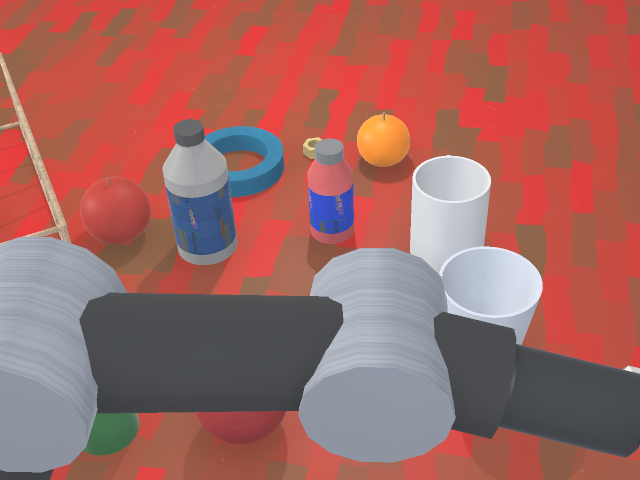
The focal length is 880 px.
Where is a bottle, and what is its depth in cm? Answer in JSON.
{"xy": [199, 197], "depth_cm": 89.5}
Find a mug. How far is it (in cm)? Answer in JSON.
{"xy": [448, 219], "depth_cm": 87.8}
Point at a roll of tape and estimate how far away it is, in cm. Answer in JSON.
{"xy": [252, 143], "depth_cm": 110.4}
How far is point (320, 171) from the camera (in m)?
0.921
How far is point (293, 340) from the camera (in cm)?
45.0
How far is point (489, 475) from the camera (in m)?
0.744
